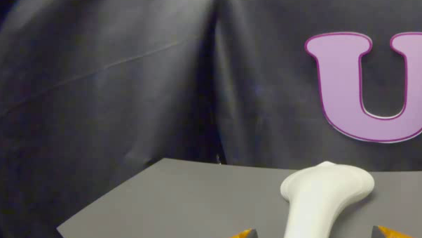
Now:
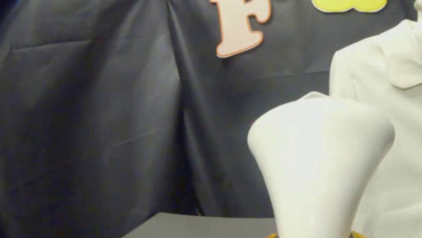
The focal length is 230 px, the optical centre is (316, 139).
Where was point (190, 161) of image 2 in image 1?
[223, 89]
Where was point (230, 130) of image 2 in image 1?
[275, 49]
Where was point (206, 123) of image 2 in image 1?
[246, 47]
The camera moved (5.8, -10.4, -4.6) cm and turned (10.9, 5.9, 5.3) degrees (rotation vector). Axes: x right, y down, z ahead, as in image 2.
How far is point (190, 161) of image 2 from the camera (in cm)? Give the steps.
Match in image 1: (223, 89)
Lens distortion: too large to triangulate
Estimated depth: about 65.1 cm
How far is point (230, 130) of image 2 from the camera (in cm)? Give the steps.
Match in image 1: (275, 49)
Lens distortion: too large to triangulate
Estimated depth: about 65.5 cm
